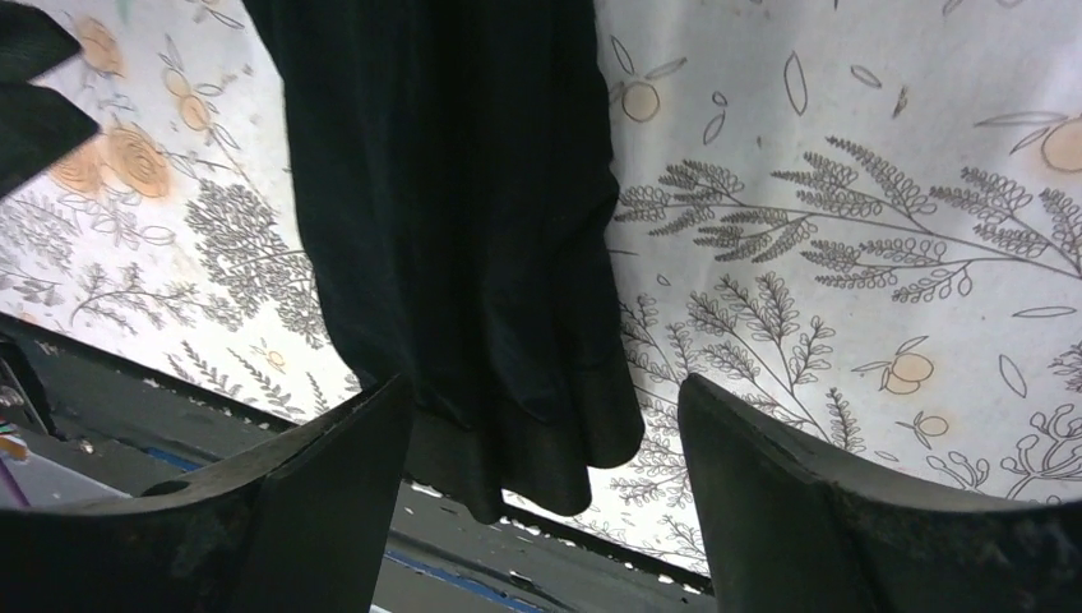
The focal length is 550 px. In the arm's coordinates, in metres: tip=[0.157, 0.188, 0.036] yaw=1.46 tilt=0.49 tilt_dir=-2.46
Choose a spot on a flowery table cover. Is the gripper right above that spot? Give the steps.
Flowery table cover: at (846, 233)
Going straight down, the gripper lands at: (555, 361)
Gap right in the image ≈ 0.068 m
Gap up in the image ≈ 0.041 m
Image right, in the arm's axes = (cos(yaw), sin(yaw)) = (cos(1.46), sin(1.46)) = (0.111, 0.994)
Image up, in the arm's axes = (-sin(yaw), cos(yaw)) = (-0.994, 0.111)
Move = gap right × image right + gap up × image up = 0.068 × (0.111, 0.994) + 0.041 × (-0.994, 0.111) = (-0.033, 0.072) m
Target = tip + move = (0.157, 0.188) + (-0.033, 0.072) = (0.124, 0.260) m
Length of the move = √((-0.033)² + 0.072²) = 0.079 m
Lined up (within 0.02 m)? 0.079 ≥ 0.02, so no
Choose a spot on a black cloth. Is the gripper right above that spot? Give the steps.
Black cloth: at (456, 188)
Going straight down, the gripper lands at: (555, 361)
Gap right in the image ≈ -0.027 m
Gap up in the image ≈ 0.048 m
Image right, in the arm's axes = (cos(yaw), sin(yaw)) = (cos(1.46), sin(1.46)) = (0.111, 0.994)
Image up, in the arm's axes = (-sin(yaw), cos(yaw)) = (-0.994, 0.111)
Move = gap right × image right + gap up × image up = -0.027 × (0.111, 0.994) + 0.048 × (-0.994, 0.111) = (-0.051, -0.022) m
Target = tip + move = (0.157, 0.188) + (-0.051, -0.022) = (0.106, 0.166) m
Length of the move = √((-0.051)² + (-0.022)²) = 0.056 m
Lined up (within 0.02 m)? 0.056 ≥ 0.02, so no
